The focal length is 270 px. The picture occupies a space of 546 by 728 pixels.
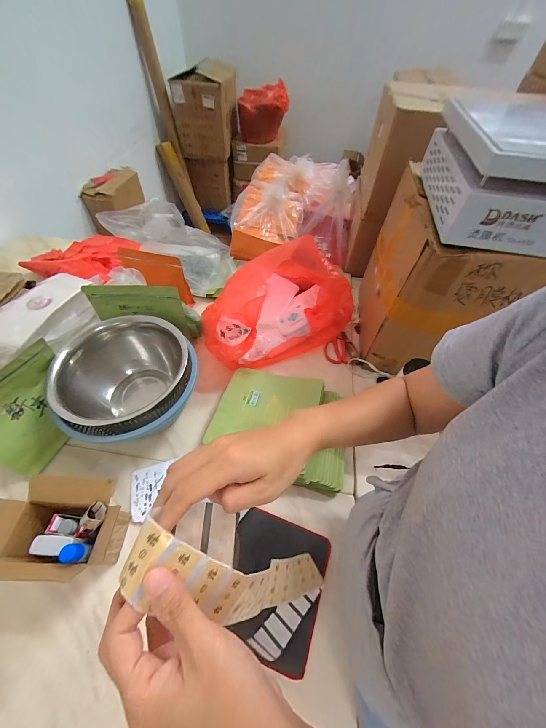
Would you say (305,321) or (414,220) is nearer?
(414,220)

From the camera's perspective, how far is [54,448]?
61.8cm

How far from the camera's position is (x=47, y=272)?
3.030 feet

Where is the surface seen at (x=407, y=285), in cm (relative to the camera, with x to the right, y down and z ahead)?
(27.0, -15.8, 55.0)

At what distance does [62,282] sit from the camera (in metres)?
0.724

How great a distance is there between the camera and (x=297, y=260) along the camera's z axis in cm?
86.0

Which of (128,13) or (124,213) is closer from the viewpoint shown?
(124,213)

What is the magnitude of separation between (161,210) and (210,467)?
133.0cm

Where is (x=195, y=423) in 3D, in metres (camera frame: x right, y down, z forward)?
(-0.197, 0.151, 0.695)

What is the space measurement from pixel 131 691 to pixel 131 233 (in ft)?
4.345

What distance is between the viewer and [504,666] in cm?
15.9

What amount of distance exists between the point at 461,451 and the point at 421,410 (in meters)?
0.149

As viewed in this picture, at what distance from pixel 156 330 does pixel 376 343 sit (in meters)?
0.553

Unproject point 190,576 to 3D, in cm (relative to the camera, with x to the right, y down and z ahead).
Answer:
(-5.8, 15.0, 19.3)

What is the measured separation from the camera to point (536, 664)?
0.485 feet

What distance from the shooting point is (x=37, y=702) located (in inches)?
16.25

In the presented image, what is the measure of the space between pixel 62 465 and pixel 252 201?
1030 millimetres

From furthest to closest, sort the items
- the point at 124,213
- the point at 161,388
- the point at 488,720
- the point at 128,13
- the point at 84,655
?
the point at 128,13 > the point at 124,213 > the point at 161,388 > the point at 84,655 > the point at 488,720

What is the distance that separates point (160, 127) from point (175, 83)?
0.875 feet

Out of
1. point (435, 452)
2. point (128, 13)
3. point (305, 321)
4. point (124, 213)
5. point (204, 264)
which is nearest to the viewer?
point (435, 452)

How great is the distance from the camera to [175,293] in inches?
25.94

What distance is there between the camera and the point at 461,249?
46.4cm

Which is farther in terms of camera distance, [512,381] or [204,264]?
[204,264]
